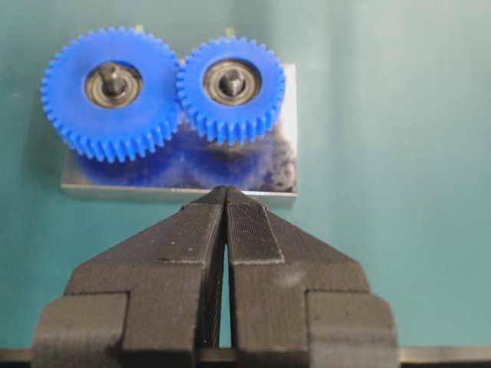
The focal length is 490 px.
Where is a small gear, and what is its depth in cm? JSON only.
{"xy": [199, 96], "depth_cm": 26.8}
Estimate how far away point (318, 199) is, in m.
0.323
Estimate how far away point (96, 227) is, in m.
0.310
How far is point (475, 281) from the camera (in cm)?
30.6
